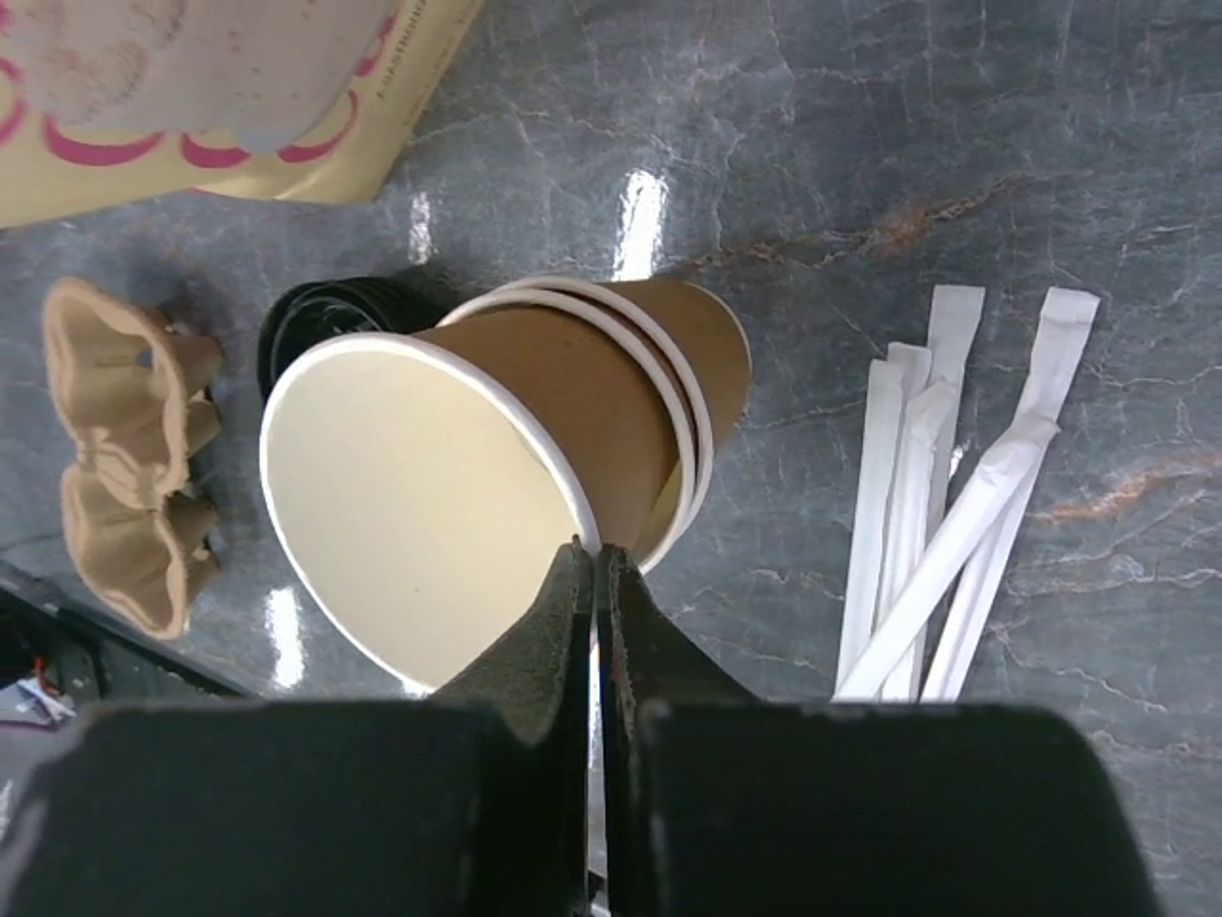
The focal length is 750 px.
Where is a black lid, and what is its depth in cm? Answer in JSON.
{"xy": [306, 323], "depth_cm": 31.9}
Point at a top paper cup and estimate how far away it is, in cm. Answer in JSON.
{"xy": [419, 497], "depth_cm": 19.5}
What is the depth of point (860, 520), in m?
0.278
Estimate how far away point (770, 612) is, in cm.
31.4
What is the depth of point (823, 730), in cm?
3.4
